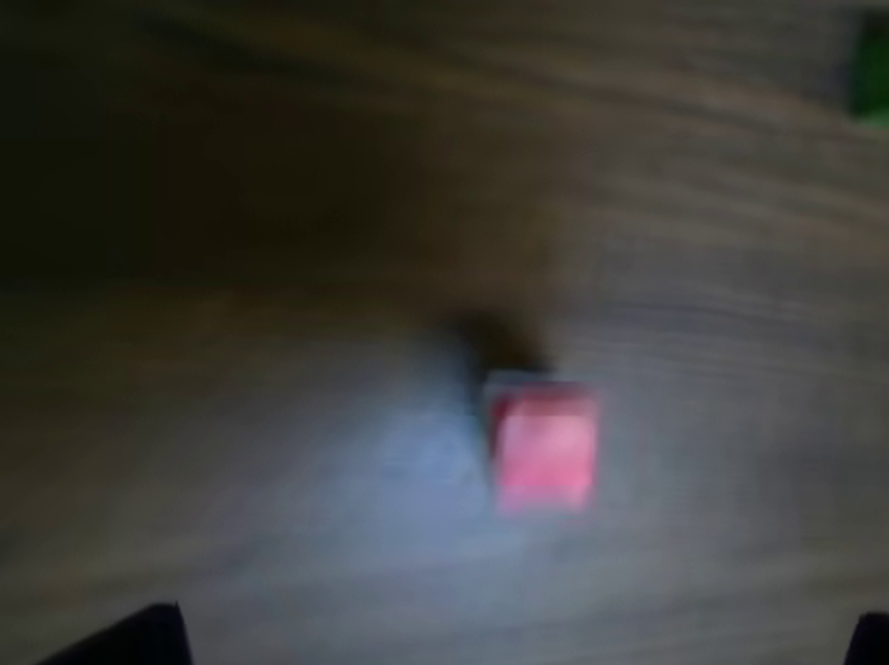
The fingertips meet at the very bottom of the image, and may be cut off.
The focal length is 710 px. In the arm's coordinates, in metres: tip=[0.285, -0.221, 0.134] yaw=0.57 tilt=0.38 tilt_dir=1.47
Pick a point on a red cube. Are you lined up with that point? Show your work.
Red cube: at (540, 442)
Where the gripper would land: (434, 426)
Gap right in the image ≈ 0.026 m
Gap up in the image ≈ 0.004 m
Image right, in the arm's axes = (cos(yaw), sin(yaw)) = (cos(0.57), sin(0.57)) = (0.842, 0.540)
Image up, in the arm's axes = (-sin(yaw), cos(yaw)) = (-0.540, 0.842)
Move = gap right * image right + gap up * image up = 0.026 * (0.842, 0.540) + 0.004 * (-0.540, 0.842) = (0.020, 0.017) m
Target = tip + move = (0.285, -0.221) + (0.020, 0.017) = (0.305, -0.204) m
Length of the move = sqrt(0.020^2 + 0.017^2) = 0.026 m
Lined up (within 0.02 m)? 0.026 >= 0.02, so no
